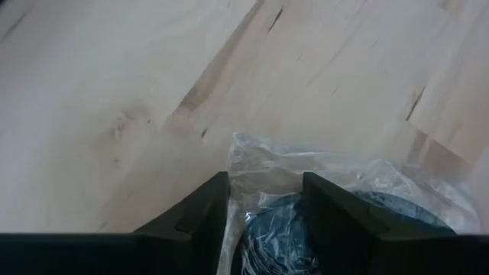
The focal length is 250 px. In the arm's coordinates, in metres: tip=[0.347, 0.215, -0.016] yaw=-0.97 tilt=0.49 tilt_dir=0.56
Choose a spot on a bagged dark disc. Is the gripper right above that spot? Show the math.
Bagged dark disc: at (279, 237)
Going straight down, the gripper lands at: (268, 182)
Offset right in the image ≈ 0.003 m
Offset up in the image ≈ -0.021 m
Image right, in the arm's axes = (cos(yaw), sin(yaw)) = (cos(-0.97), sin(-0.97)) = (0.565, -0.825)
Image up, in the arm's axes = (-sin(yaw), cos(yaw)) = (0.825, 0.565)
Move = offset right * image right + offset up * image up = 0.003 * (0.565, -0.825) + (-0.021) * (0.825, 0.565) = (-0.016, -0.014) m
New position = tip + move = (0.347, 0.215) + (-0.016, -0.014) = (0.331, 0.201) m
Distance to move = sqrt((-0.016)^2 + (-0.014)^2) = 0.021 m
Lined up (within 0.02 m)? 0.021 >= 0.02, so no
